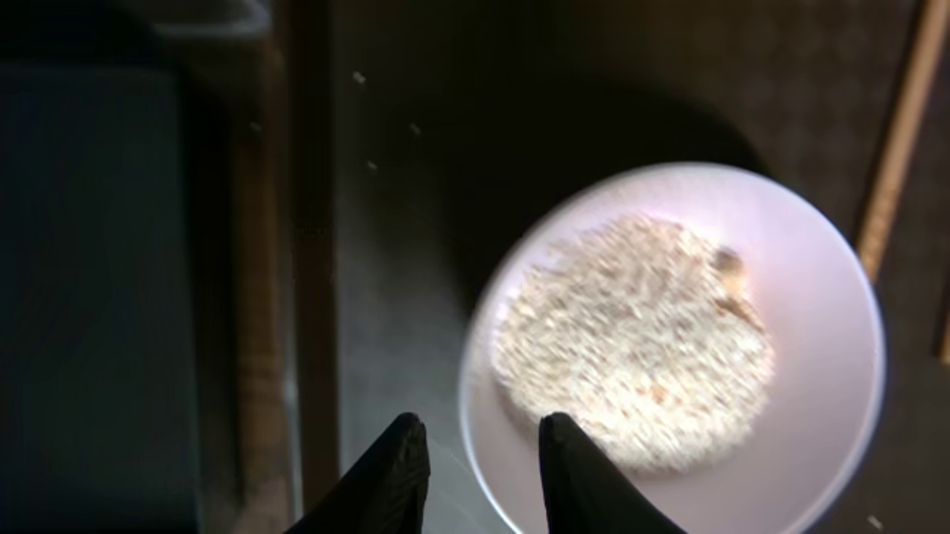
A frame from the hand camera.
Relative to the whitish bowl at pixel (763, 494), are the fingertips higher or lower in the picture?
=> higher
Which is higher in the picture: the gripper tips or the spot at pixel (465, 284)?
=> the spot at pixel (465, 284)
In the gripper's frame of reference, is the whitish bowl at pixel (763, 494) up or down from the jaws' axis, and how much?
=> down: 6.5 cm
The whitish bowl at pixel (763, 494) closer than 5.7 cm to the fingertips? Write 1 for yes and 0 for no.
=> 0
